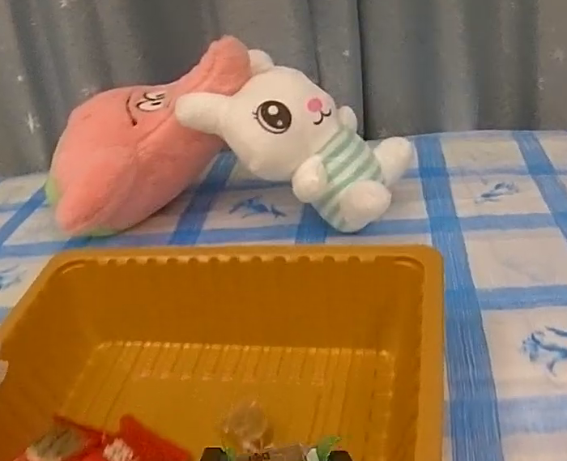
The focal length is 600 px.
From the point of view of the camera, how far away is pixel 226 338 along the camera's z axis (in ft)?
1.326

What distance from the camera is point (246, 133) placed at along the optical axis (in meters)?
0.477

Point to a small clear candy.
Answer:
(244,420)

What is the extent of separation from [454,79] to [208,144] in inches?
12.19

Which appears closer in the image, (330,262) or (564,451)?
(564,451)

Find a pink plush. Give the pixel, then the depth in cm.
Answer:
(123, 164), 51.9 cm

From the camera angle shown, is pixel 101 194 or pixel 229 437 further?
pixel 101 194

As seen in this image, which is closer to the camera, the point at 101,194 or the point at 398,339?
the point at 398,339

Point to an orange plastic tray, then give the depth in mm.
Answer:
(428, 326), 303 mm

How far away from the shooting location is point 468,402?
1.106 feet

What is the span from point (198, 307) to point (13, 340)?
12.5cm

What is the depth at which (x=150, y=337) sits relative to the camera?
1.369 feet

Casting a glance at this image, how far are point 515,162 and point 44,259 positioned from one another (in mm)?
493

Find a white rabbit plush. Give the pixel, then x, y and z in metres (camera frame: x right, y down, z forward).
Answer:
(309, 135), at (0.021, -0.077, 0.489)

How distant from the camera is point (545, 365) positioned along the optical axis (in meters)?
0.350

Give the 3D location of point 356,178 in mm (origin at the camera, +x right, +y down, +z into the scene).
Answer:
(60, -43, 494)

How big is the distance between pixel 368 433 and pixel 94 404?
0.181 m

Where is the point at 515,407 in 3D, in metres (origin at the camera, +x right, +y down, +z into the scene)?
(0.137, 0.100, 0.327)

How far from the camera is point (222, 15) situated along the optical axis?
2.172 ft

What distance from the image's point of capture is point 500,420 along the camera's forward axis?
12.64 inches

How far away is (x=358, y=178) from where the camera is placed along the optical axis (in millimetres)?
495
